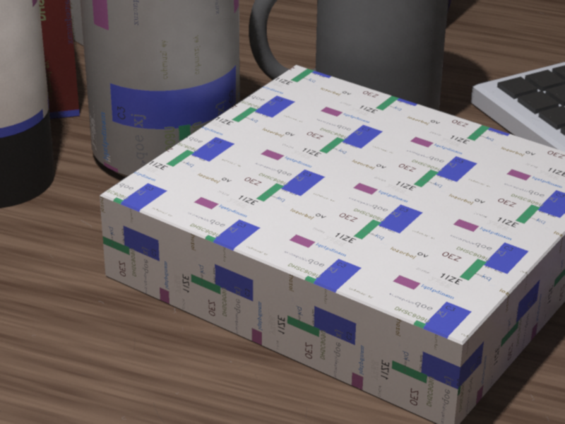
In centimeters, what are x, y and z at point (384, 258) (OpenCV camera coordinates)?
(4.2, 1.9, 56.4)

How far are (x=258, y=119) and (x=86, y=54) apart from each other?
93 millimetres

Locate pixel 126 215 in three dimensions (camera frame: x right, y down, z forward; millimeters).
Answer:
(-69, 2, 599)

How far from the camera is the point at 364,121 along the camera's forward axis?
66.1 centimetres

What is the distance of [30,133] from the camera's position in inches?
26.14

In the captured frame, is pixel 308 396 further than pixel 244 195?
No

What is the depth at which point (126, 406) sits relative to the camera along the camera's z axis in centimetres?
55.3

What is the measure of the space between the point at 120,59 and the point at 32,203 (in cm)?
8.7

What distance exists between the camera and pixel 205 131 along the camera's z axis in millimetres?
650

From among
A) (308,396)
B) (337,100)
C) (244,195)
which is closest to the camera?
(308,396)

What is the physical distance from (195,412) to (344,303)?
0.246 feet

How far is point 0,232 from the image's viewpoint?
2.156 feet

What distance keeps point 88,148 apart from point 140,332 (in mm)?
163

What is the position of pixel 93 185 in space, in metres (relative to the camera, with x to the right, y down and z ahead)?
(-0.097, -0.014, 0.694)

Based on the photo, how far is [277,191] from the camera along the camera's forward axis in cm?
60.6

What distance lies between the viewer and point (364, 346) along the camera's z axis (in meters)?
0.549

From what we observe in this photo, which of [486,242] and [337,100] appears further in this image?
[337,100]

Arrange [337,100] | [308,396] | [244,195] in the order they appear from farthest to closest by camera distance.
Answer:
[337,100] → [244,195] → [308,396]

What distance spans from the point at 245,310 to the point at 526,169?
0.488ft

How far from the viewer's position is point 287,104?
2.211ft

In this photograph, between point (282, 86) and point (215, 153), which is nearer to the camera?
point (215, 153)

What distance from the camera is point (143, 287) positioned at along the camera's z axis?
615mm

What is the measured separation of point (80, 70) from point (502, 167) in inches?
11.37
